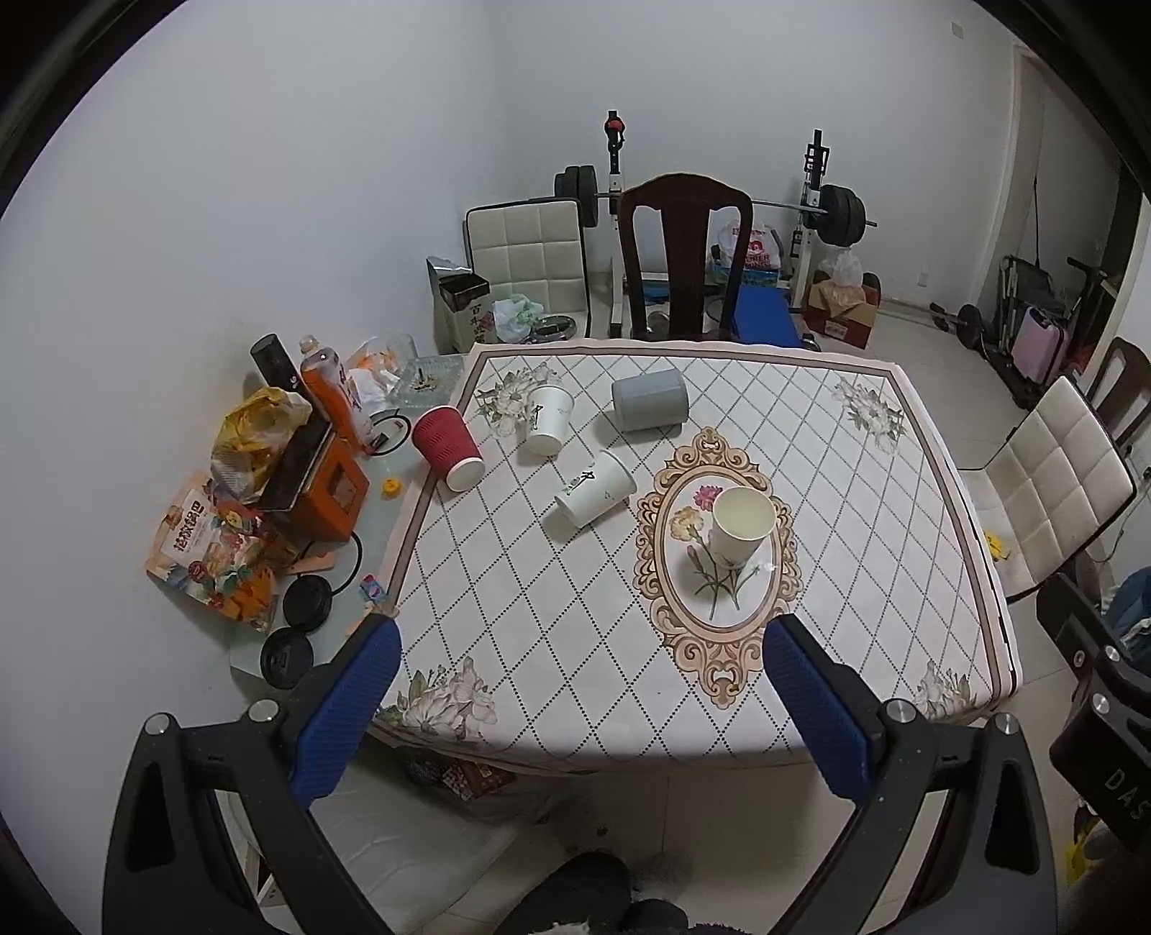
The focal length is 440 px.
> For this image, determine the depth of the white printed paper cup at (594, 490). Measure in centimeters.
It's 54.3 cm away.
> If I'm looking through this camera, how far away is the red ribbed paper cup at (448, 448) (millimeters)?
Its depth is about 597 mm.
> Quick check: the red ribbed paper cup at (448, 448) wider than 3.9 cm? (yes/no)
Yes
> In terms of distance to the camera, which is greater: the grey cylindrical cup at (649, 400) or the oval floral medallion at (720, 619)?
Probably the grey cylindrical cup.
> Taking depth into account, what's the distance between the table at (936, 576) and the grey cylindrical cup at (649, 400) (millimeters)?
Looks like 499 mm.
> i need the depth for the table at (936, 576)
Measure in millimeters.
464 mm or so.
